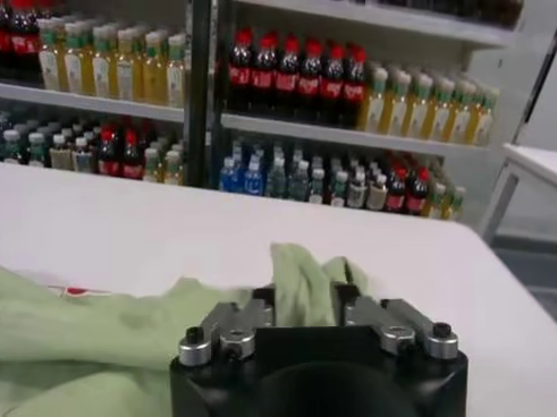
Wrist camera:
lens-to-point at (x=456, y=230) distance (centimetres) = 48.8
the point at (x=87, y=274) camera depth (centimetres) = 32.3
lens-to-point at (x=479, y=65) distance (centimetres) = 135.4
